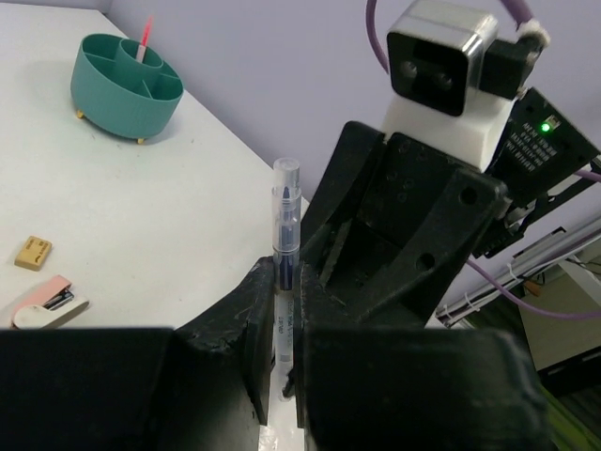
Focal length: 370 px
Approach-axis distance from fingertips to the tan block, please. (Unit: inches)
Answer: 5.3 in
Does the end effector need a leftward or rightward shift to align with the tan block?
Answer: left
